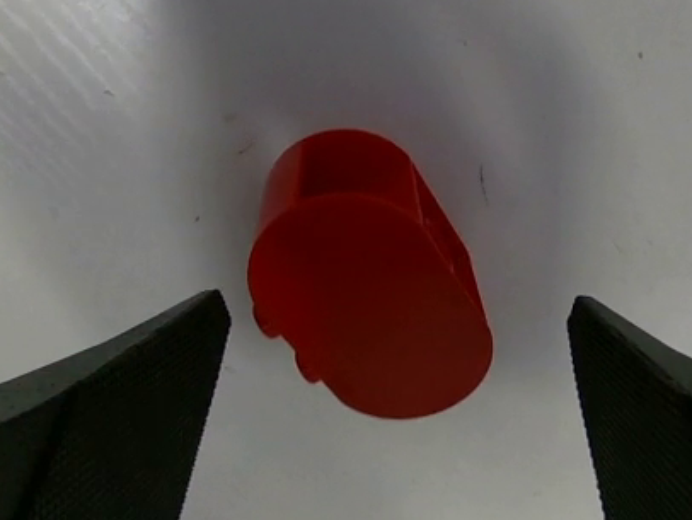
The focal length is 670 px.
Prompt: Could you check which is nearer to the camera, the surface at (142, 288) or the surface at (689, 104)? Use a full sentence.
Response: Checking the surface at (142, 288) against the surface at (689, 104), the one with less depth is the surface at (689, 104).

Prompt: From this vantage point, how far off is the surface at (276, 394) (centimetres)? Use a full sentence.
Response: The picture puts the surface at (276, 394) at a depth of 19.1 cm.

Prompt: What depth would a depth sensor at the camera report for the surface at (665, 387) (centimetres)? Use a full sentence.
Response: The distance from the camera to the surface at (665, 387) is 9.0 cm.

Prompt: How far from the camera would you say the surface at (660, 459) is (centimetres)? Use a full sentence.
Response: The scene depth at the surface at (660, 459) is 9.2 cm.

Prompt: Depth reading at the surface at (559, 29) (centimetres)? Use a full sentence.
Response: The camera is separated from the surface at (559, 29) by 13.2 cm.

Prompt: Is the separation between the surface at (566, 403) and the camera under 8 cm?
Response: no

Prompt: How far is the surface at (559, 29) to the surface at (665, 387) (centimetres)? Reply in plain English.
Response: Straight-line distance, the surface at (559, 29) to the surface at (665, 387): 7.8 cm.

